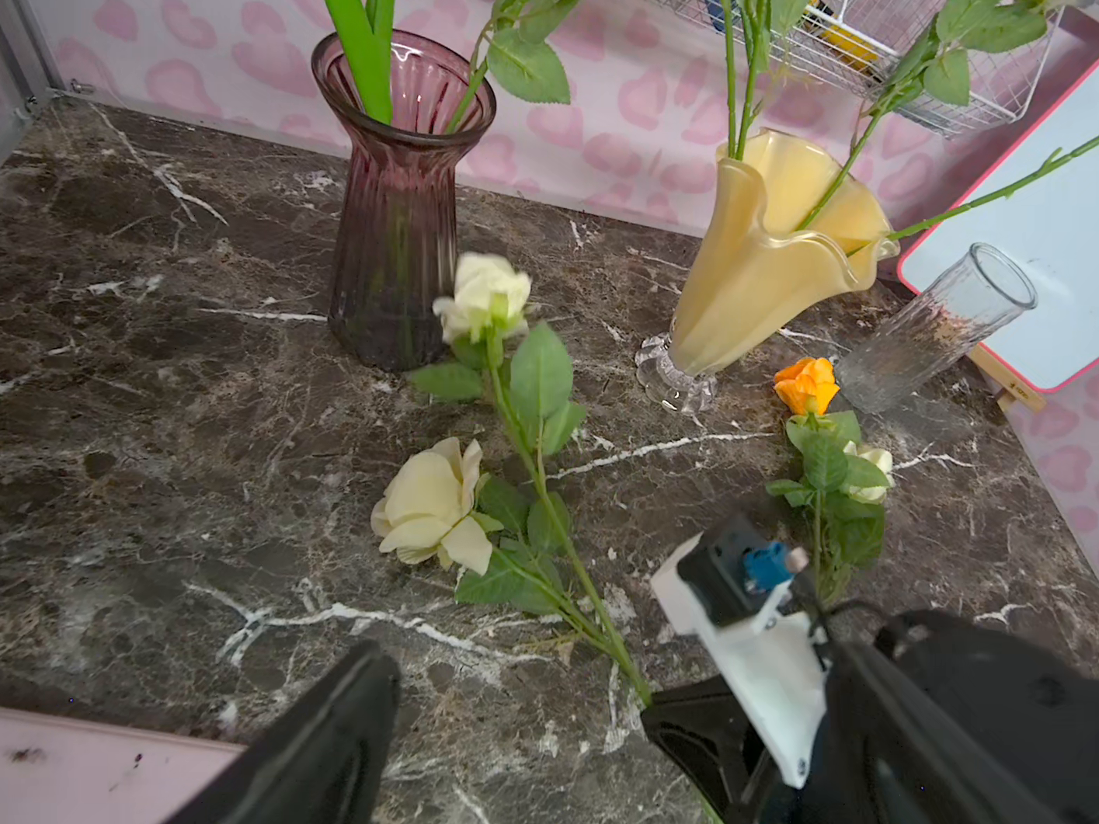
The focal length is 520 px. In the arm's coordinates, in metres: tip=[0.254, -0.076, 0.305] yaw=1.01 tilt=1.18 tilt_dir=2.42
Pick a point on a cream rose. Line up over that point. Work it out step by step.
Cream rose: pixel (424, 524)
Where the gripper would land: (439, 774)
Error right in the picture ≈ -0.038 m
Error up in the picture ≈ 0.119 m
Picture right, in the arm's axes = (cos(yaw), sin(yaw)) = (cos(1.01), sin(1.01)) = (0.532, 0.847)
Picture up, in the arm's axes = (-sin(yaw), cos(yaw)) = (-0.847, 0.532)
Move = error right * picture right + error up * picture up = -0.038 * (0.532, 0.847) + 0.119 * (-0.847, 0.532) = (-0.121, 0.031) m
Target = tip + move = (0.254, -0.076) + (-0.121, 0.031) = (0.133, -0.045) m
Length of the move = sqrt((-0.121)^2 + 0.031^2) = 0.125 m
Lined up already (within 0.02 m)? 0.125 >= 0.02, so no
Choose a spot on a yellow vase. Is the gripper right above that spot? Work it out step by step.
Yellow vase: pixel (766, 269)
Where the gripper would land: (439, 774)
Error right in the picture ≈ 0.150 m
Error up in the picture ≈ 0.261 m
Picture right, in the arm's axes = (cos(yaw), sin(yaw)) = (cos(1.01), sin(1.01)) = (0.532, 0.847)
Picture up, in the arm's axes = (-sin(yaw), cos(yaw)) = (-0.847, 0.532)
Move = error right * picture right + error up * picture up = 0.150 * (0.532, 0.847) + 0.261 * (-0.847, 0.532) = (-0.141, 0.266) m
Target = tip + move = (0.254, -0.076) + (-0.141, 0.266) = (0.113, 0.190) m
Length of the move = sqrt((-0.141)^2 + 0.266^2) = 0.301 m
Lined up (within 0.02 m)? 0.301 >= 0.02, so no
